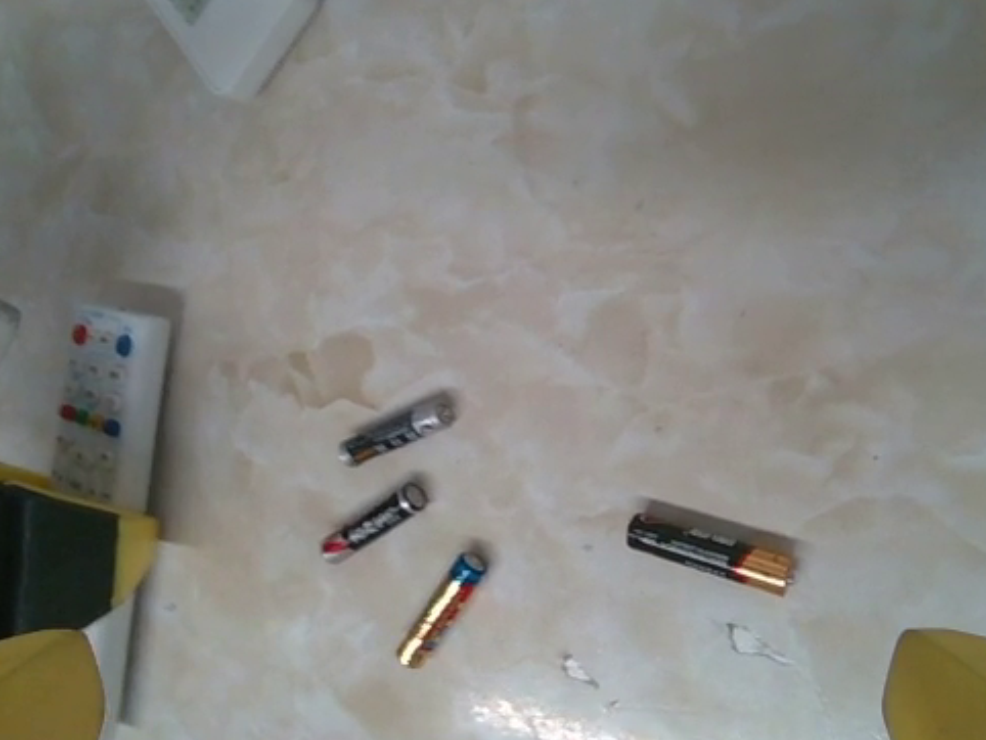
Prompt: Which horizontal direction in the frame should the gripper slide to line up with the dark battery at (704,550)?
Response: Right

Prompt: Would the fingertips undershoot the level of the dark battery were the gripper moved 7 centimetres forward along its axis?
Response: Yes

